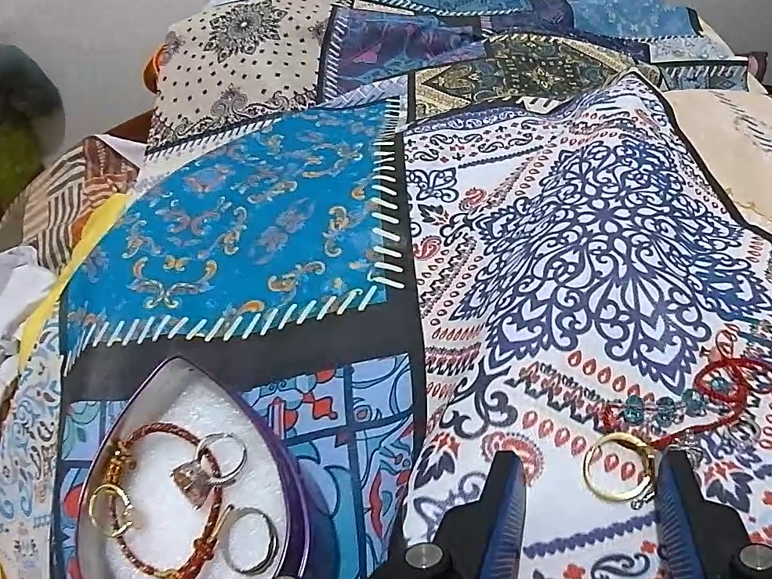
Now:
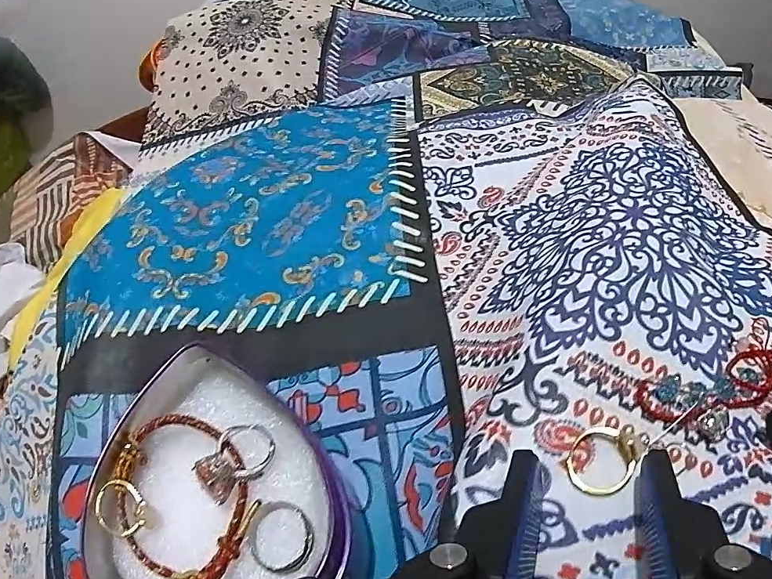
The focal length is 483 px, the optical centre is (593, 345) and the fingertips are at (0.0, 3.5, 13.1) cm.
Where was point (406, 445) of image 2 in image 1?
[373, 452]
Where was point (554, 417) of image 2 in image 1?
[502, 430]
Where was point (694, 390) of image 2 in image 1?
[653, 402]
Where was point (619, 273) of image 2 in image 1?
[581, 279]
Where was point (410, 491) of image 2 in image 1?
[374, 498]
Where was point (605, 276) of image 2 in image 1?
[566, 282]
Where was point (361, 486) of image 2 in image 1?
[330, 492]
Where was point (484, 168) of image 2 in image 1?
[468, 169]
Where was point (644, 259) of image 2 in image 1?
[609, 264]
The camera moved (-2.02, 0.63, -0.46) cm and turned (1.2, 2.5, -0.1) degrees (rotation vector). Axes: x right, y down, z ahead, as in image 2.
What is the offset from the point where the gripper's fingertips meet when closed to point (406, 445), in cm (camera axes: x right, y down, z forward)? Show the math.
Same point in image 1: (373, 452)
Lens distortion: too large to triangulate
Estimated depth: about 15.9 cm
Right of the camera: about -6.6 cm
Down from the camera: about 3.5 cm
From the fingertips = (right, down, depth) - fingertips = (-6.6, 3.5, 15.9) - (0.0, 3.5, 13.1) = (-6.6, 0.0, 2.8) cm
Between the fingers? no
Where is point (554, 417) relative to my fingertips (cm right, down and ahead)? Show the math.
Same point in image 1: (502, 430)
Lens distortion: small
Corrected for the turn = (502, 430) rotated by (-1.2, -2.5, 0.1) degrees = (479, 441)
Shift in x = 479 - 554 = -75 px
Pixels from centre = 479 - 593 = -114 px
Depth = (focal length * move right - pixels from centre * move ahead) / shift = (483 * (-2.02) - (-114) * (-0.46)) / (-75) = (-975.66 - 52.44) / (-75) = -1028.1 / (-75) = 13.7 cm
Right of the camera = (x - centre x) * depth / focal length = (554 - 593) * 13.7 / 483 = -1.1 cm
Down from the camera = (y - centre y) * depth / focal length = (417 - 345) * 13.7 / 483 = 2.0 cm
From the fingertips = (right, down, depth) - fingertips = (-1.1, 2.0, 13.7) - (0.0, 3.5, 13.1) = (-1.1, -1.5, 0.6) cm
Between the fingers? maybe
